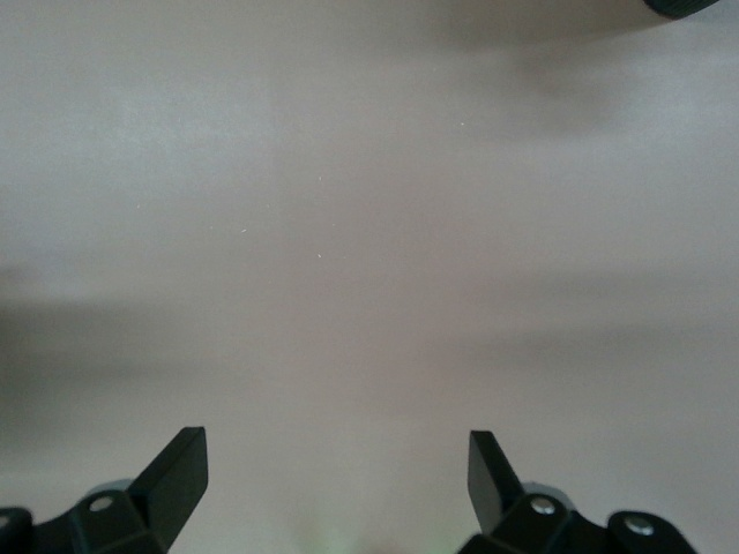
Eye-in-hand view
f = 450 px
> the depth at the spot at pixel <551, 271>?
I'd say 54.1 cm.
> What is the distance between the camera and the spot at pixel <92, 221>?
Around 54.7 cm.
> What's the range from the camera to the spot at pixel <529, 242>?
Close to 53.5 cm.
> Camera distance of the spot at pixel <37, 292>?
Roughly 56.8 cm.
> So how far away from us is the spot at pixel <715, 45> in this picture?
48.5 cm, roughly.
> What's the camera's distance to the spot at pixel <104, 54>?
Approximately 50.6 cm.
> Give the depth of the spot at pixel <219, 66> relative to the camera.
Estimated at 50.5 cm.
